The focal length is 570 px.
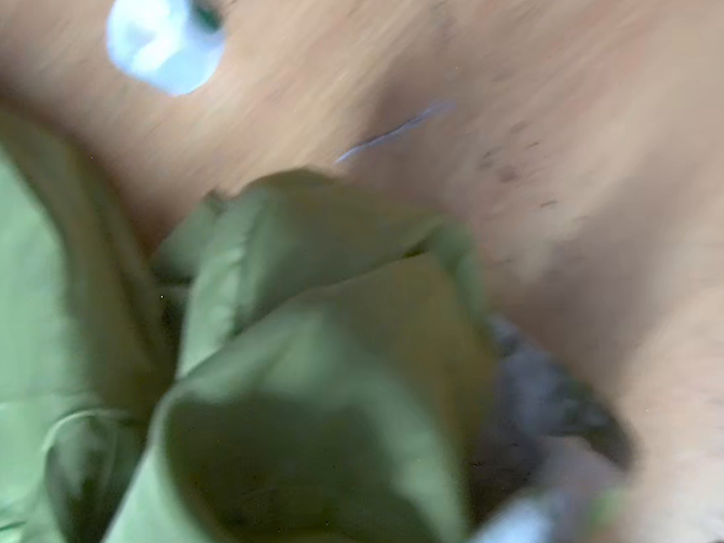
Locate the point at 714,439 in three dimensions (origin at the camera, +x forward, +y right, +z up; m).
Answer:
(0.187, 0.127, -0.057)

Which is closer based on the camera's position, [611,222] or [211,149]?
[611,222]

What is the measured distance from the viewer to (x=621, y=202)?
21.1cm

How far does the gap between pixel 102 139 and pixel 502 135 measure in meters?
0.245

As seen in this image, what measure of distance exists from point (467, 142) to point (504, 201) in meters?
0.031

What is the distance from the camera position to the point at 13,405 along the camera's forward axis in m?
0.267

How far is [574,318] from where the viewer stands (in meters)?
0.215

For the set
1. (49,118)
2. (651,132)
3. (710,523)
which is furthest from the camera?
(49,118)

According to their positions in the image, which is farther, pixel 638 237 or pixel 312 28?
pixel 312 28

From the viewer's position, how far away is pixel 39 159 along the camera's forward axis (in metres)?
0.307

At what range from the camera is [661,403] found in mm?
197

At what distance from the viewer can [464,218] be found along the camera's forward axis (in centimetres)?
24.2

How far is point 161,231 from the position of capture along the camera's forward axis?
32.7 centimetres

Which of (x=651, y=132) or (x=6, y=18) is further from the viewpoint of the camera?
(x=6, y=18)

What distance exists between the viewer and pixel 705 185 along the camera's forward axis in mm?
196

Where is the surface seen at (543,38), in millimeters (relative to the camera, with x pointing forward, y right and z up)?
(233, 80, 95)

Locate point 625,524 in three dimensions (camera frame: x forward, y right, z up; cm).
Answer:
(19.8, 9.8, -8.8)

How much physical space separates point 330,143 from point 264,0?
91mm

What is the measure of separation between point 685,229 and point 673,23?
7.9cm

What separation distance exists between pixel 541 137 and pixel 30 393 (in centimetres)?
24.0

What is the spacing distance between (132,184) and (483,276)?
0.215 metres

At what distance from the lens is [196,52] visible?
1.015 feet

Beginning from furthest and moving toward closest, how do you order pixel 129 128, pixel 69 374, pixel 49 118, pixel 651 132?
pixel 49 118 → pixel 129 128 → pixel 69 374 → pixel 651 132
